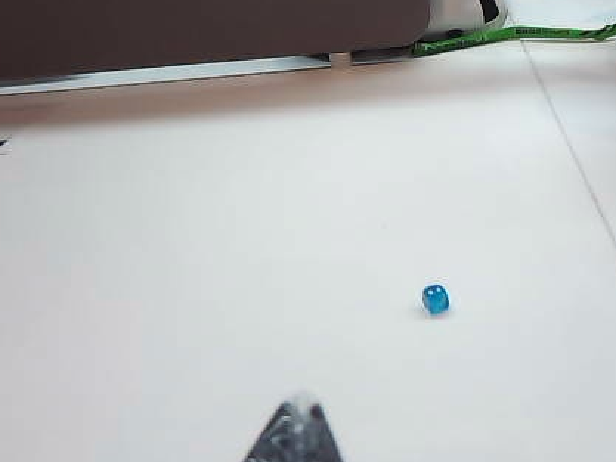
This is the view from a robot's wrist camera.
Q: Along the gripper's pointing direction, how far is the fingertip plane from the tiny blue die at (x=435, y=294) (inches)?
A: Approximately 8.3 inches.
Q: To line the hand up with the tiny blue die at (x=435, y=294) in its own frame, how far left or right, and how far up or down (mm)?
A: Move 44 millimetres right and 183 millimetres down.
